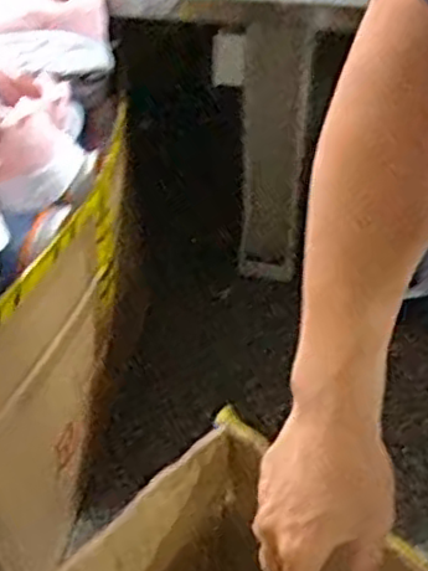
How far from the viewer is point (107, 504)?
1340 mm

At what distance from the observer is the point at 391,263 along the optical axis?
1.398ft

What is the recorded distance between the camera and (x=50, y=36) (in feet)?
2.96

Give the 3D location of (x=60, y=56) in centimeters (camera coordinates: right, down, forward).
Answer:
(-18.2, -27.0, 90.5)

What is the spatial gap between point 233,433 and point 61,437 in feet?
1.52

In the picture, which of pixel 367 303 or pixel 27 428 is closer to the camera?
pixel 367 303

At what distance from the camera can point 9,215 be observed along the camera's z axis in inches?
33.59

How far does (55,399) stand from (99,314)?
0.12 metres

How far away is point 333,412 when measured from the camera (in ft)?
1.49

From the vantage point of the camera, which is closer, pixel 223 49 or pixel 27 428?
pixel 27 428

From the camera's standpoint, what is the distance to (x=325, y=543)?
0.48 meters

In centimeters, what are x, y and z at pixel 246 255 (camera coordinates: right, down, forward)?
(5.8, -5.6, 143.6)

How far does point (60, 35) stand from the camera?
89.7 cm

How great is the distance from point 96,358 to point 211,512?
0.39 m

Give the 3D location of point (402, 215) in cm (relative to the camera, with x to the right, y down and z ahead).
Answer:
(9.9, -3.7, 41.5)

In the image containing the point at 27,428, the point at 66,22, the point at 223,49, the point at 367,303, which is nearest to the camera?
the point at 367,303

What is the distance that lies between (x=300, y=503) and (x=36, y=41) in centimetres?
65.2

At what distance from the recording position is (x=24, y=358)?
88.9cm

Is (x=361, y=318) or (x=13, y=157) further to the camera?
(x=13, y=157)

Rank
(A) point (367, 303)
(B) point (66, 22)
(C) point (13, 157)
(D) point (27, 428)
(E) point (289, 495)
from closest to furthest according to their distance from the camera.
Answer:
(A) point (367, 303)
(E) point (289, 495)
(C) point (13, 157)
(B) point (66, 22)
(D) point (27, 428)

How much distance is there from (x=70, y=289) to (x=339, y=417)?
1.770 feet

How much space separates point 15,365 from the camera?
0.88m

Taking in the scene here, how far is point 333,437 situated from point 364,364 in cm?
4.7
